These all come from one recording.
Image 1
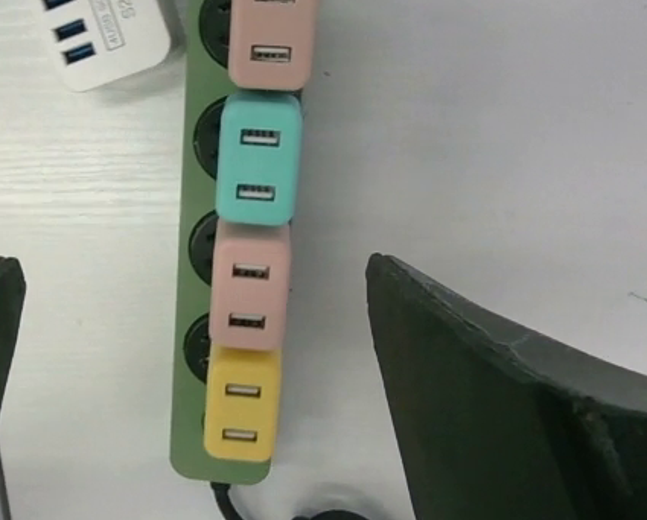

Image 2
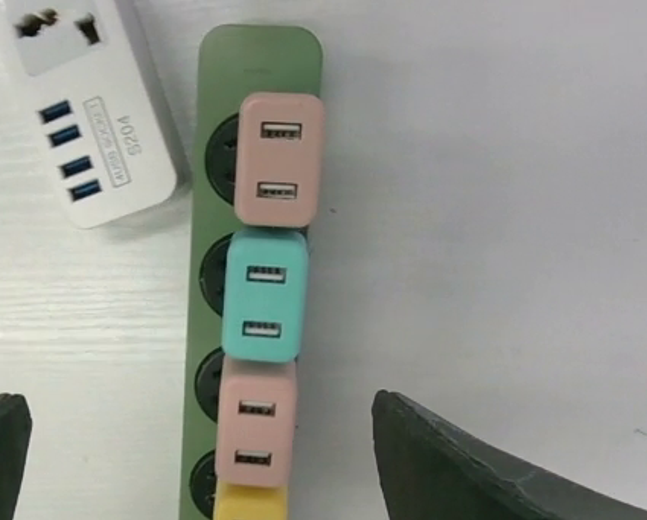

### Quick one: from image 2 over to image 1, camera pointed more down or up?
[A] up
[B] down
[B] down

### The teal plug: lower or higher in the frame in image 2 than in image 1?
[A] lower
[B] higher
[A] lower

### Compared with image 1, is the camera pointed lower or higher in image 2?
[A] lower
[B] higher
[B] higher

